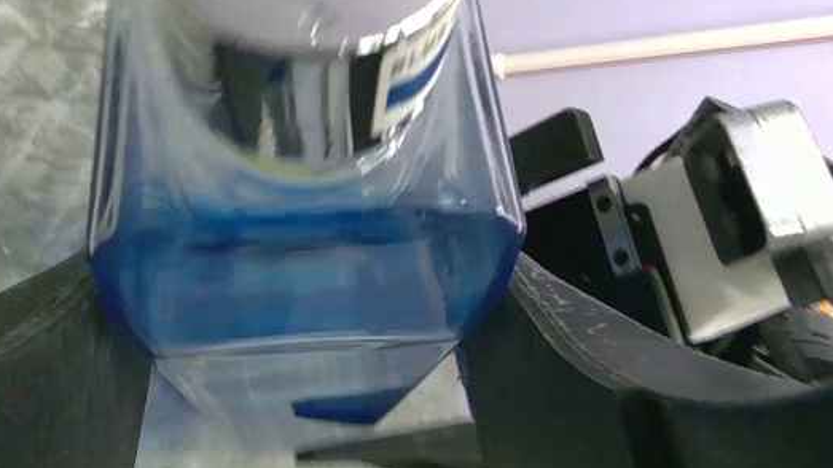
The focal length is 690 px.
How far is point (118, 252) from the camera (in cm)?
9.0
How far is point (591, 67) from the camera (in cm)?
80.9
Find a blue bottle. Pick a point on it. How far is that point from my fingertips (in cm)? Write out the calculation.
Where the fingertips would meet: pixel (318, 230), depth ≈ 14.9 cm
Blue bottle: pixel (305, 244), depth ≈ 9.2 cm
Forward = object depth − fingertip depth = 9.2 − 14.9 = -5.7 cm
Right of the fingertips ≈ 0.0 cm
Down from the fingertips ≈ -0.5 cm
Total distance = √(forward² + right² + down²) = √((-5.7)² + 0.0² + (-0.5)²) = 5.7 cm
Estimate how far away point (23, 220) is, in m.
0.249
